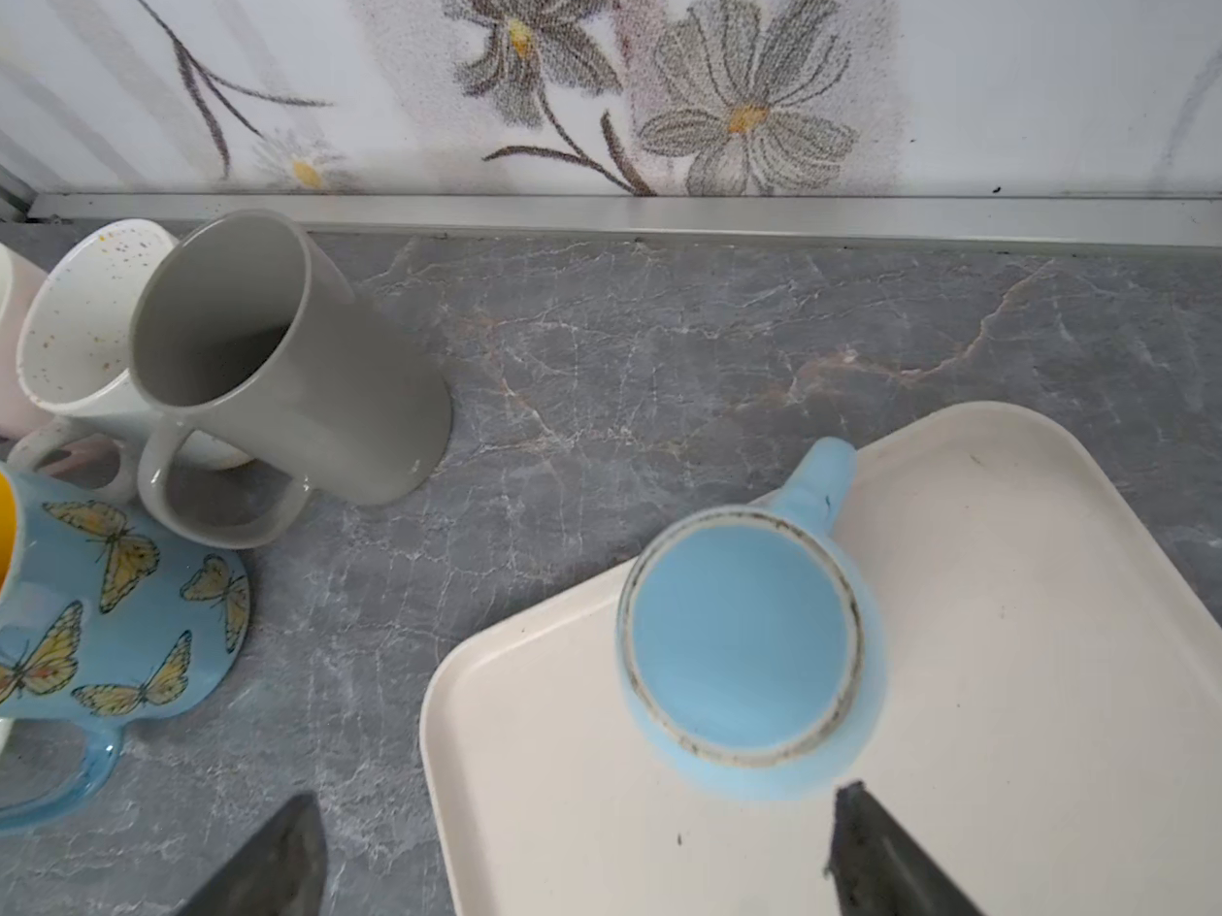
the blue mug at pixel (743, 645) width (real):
6.2 centimetres
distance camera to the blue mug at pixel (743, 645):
15.8 centimetres
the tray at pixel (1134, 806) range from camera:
20.5 centimetres
